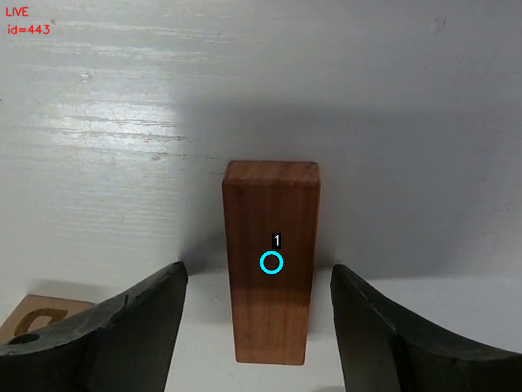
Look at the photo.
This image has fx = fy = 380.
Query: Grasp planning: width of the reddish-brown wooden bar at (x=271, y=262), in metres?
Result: 0.030
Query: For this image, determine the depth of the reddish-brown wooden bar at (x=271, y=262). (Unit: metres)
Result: 0.130
